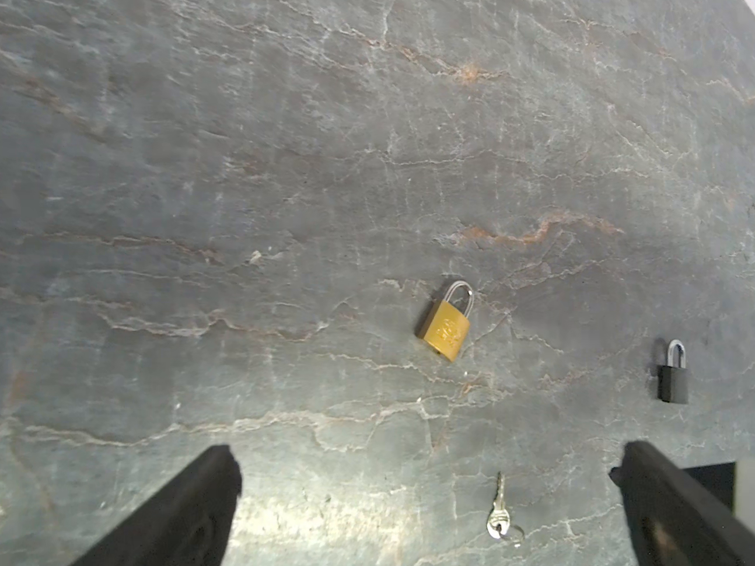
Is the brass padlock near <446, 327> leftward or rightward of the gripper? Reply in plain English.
Relative to the end effector, the brass padlock near <446, 327> falls on the right.
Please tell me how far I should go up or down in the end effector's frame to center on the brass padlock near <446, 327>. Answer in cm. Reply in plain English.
The up/down move of the end effector in its own frame that lines it up with the brass padlock near <446, 327> is 4.8 cm down.
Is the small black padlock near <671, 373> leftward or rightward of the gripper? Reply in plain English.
Relative to the end effector, the small black padlock near <671, 373> falls on the right.
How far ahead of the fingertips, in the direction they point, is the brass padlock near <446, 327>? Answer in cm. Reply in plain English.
Projected onto the approach axis, the distance from the fingertips to the brass padlock near <446, 327> comes to 11.5 cm.
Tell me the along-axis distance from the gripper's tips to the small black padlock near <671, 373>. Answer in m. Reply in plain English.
The approach depth from the fingertips to the small black padlock near <671, 373> is about 0.189 m.
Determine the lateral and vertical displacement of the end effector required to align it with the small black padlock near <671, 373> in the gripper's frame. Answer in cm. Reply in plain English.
The sideways and vertical offset from the gripper's axis to the small black padlock near <671, 373> is 21.7 cm right and 15.3 cm down.
